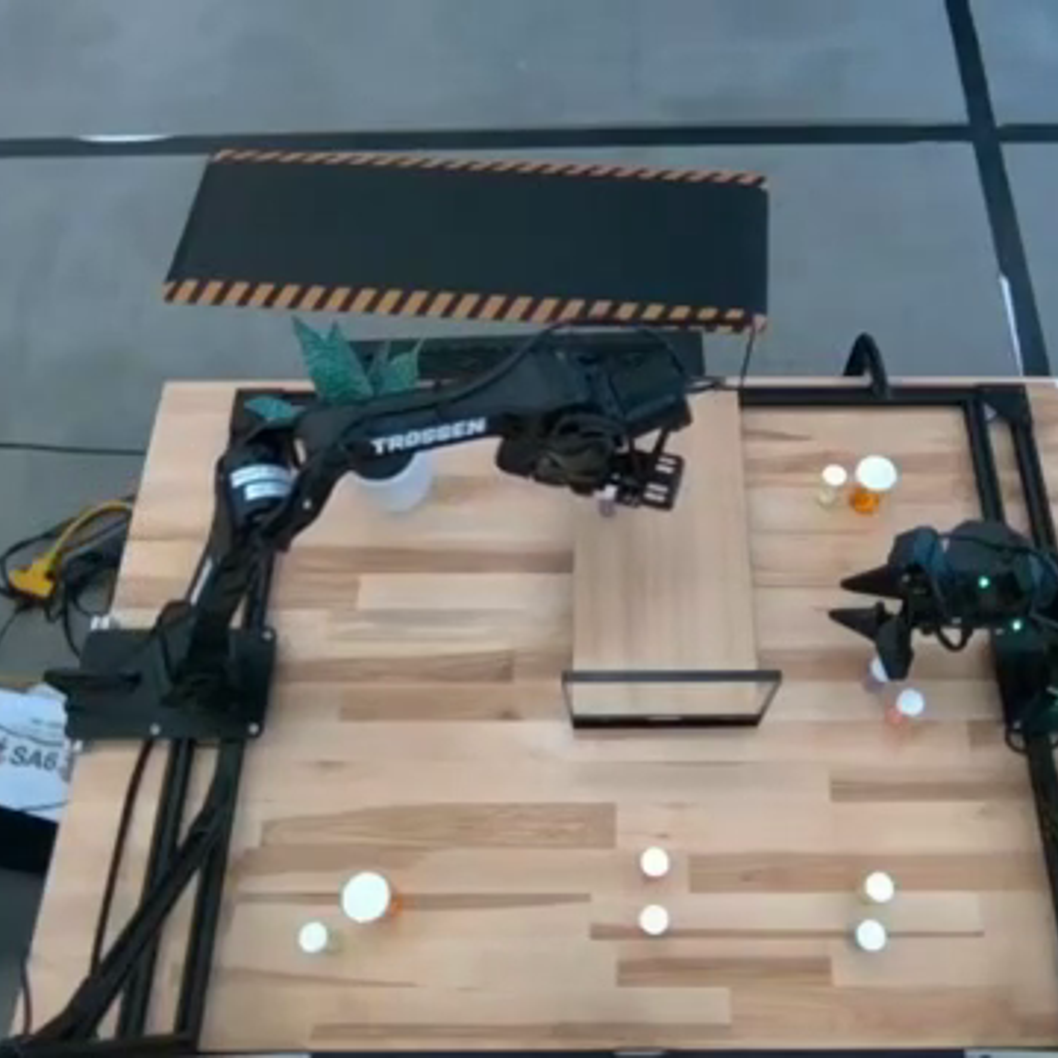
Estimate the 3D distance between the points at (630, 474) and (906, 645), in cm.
32.1
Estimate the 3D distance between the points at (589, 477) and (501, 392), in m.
0.155
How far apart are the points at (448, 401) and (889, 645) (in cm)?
48.1
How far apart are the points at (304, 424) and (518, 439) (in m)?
0.167
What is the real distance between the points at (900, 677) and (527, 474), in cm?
42.2
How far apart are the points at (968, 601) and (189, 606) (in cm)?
74.6
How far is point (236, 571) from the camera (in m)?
0.805
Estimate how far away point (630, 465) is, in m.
0.939
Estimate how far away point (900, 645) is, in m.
0.912
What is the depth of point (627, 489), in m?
0.940
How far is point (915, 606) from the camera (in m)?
0.952
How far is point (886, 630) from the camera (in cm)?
91.8
